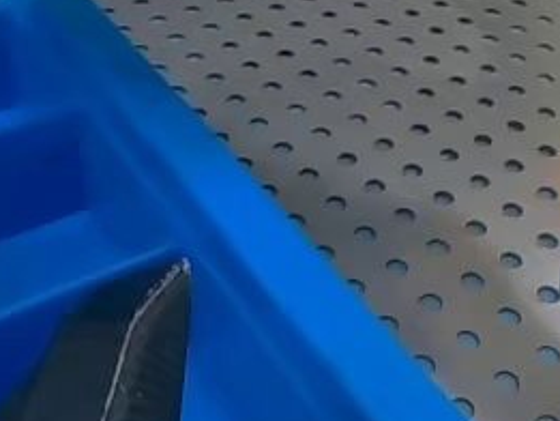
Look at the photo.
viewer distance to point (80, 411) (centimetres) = 7.1
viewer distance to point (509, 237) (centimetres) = 25.0
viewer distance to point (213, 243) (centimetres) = 18.0
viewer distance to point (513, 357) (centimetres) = 21.5
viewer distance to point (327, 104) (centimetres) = 30.1
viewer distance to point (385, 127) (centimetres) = 29.2
